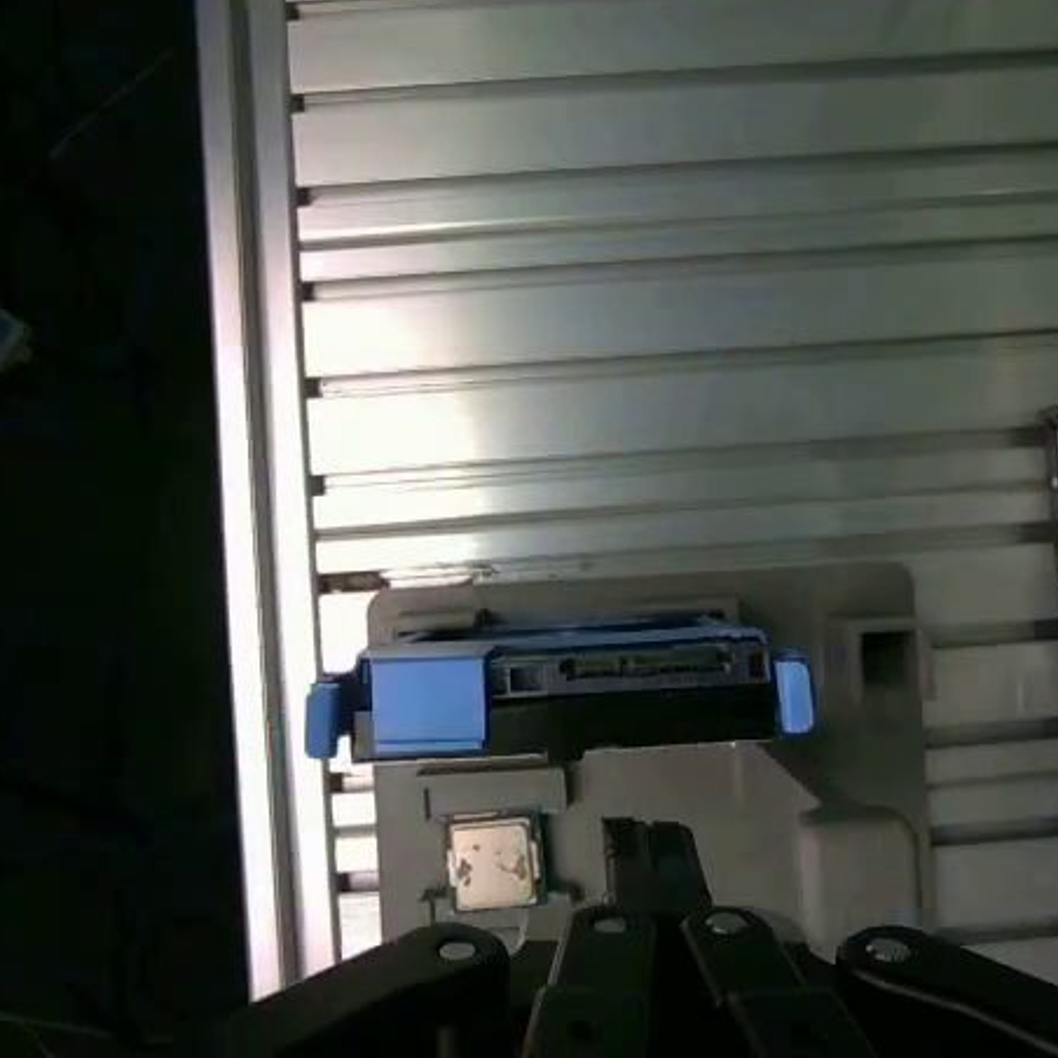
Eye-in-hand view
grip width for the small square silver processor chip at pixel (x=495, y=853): 1.3 in
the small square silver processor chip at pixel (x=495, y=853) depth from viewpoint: 13.7 in
